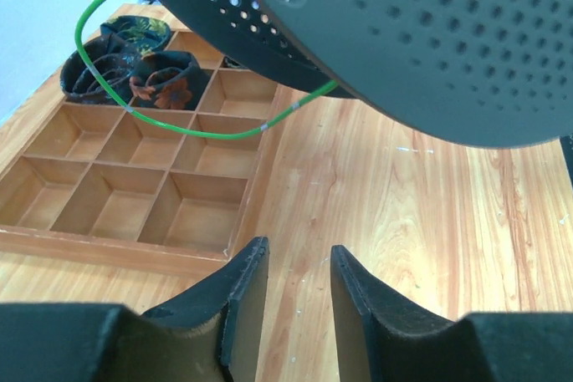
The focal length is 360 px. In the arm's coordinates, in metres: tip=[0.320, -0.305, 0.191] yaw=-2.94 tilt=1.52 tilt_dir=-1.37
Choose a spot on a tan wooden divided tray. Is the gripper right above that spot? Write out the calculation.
Tan wooden divided tray: pixel (125, 194)
Spot straight below the gripper: (321, 361)
Offset right in the image: about -0.211 m
Offset up in the image: about 0.169 m
Image right, in the arm's axes = (cos(yaw), sin(yaw)) = (cos(-2.94), sin(-2.94)) = (-0.980, -0.200)
Image up, in the arm's axes = (-sin(yaw), cos(yaw)) = (0.200, -0.980)
Move = offset right * image right + offset up * image up = -0.211 * (-0.980, -0.200) + 0.169 * (0.200, -0.980) = (0.241, -0.123) m
New position = tip + move = (0.320, -0.305) + (0.241, -0.123) = (0.561, -0.428) m
Distance to move = sqrt(0.241^2 + (-0.123)^2) = 0.271 m
Lined up (within 0.02 m)? 0.271 >= 0.02, so no
